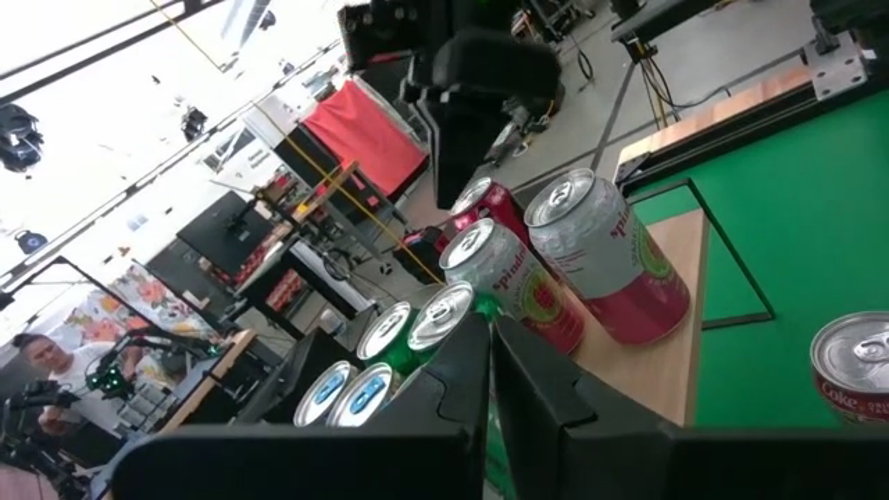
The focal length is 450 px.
1. Suppose a light puff of air blows the pale can at (591, 238) slightly toward the camera's right. Do the pale can at (591, 238) and the green can at (454, 300) end up further apart or closer together?
further apart
2. In a horizontally flipped copy of this image, which side of the green can at (454, 300) would the pale can at (591, 238) be on, left or right?
left
